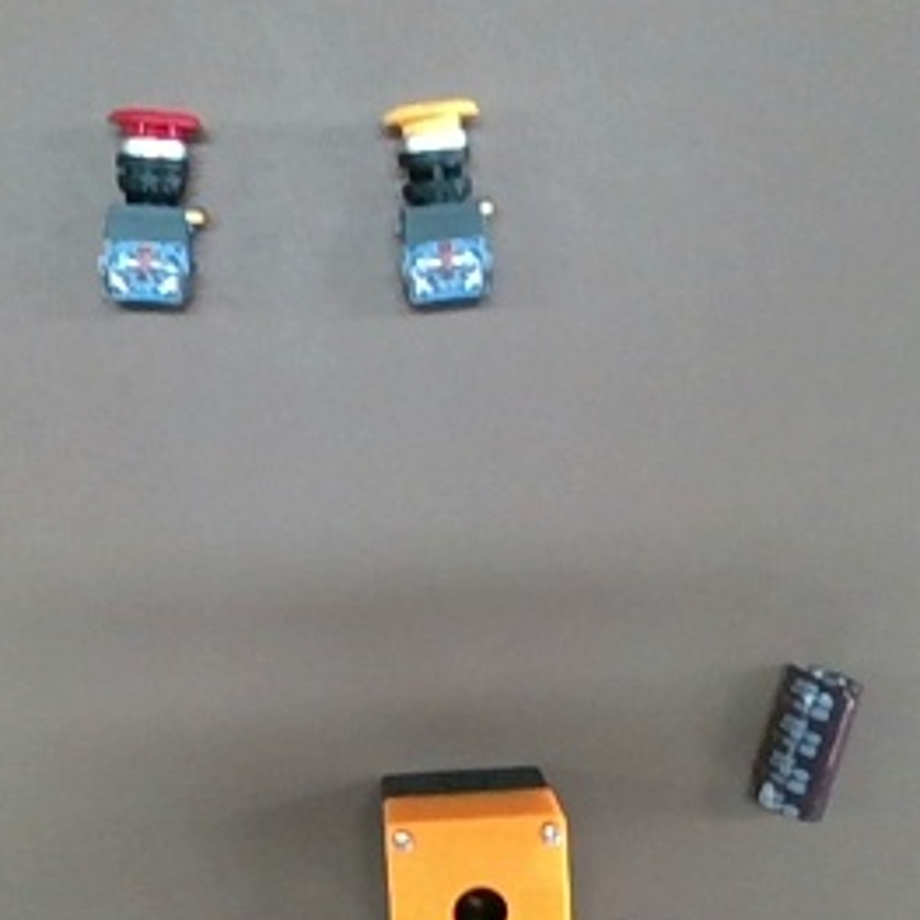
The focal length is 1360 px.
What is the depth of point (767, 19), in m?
0.56
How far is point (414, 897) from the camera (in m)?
0.54
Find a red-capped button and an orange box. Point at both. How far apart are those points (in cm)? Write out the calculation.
Red-capped button: at (145, 120), depth ≈ 54.3 cm
Orange box: at (470, 837), depth ≈ 53.4 cm
Offset in the image plane ≈ 31.3 cm
Depth offset = 54.3 - 53.4 = 0.9 cm
Straight-line distance = sqrt(offset in the image plane^2 + depth offset^2) = sqrt(31.3^2 + 0.9^2) = 31.3 cm
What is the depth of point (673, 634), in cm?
58.9
